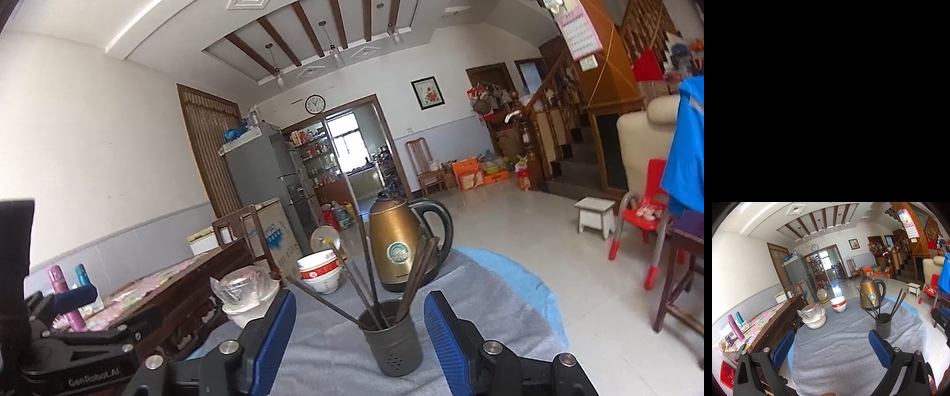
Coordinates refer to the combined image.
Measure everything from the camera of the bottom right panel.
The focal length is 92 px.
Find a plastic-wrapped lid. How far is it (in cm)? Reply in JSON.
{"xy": [809, 310], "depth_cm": 60.6}
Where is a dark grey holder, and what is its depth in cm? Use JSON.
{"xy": [883, 327], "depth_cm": 33.4}
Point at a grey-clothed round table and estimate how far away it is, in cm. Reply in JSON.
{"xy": [838, 351], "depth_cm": 40.8}
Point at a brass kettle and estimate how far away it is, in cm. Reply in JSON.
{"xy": [870, 294], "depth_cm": 56.7}
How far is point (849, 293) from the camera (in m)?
2.89
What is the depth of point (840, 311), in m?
0.72
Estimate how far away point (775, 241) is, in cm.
223.3
